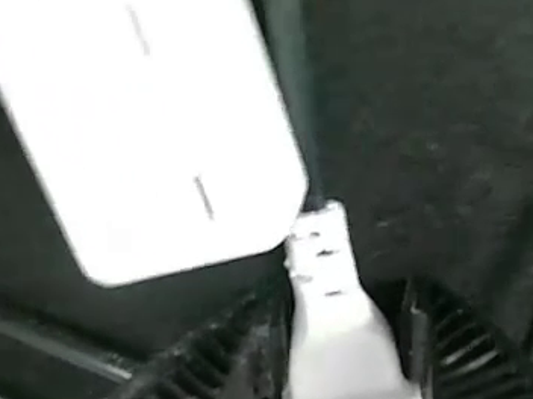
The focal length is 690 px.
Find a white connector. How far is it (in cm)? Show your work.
Pixel: (347, 381)
Endpoints: (288, 368), (388, 326)
Span in pixels = sqrt((388 - 288)^2 + (368 - 326)^2) = 108 px
Physical span ≈ 1.9 cm
Depth = focal length * physical span / span in pixels = 690 * 1.9 / 108 = 12.1 cm
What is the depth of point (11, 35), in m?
0.084
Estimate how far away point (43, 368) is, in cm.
12.7
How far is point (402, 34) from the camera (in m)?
0.105
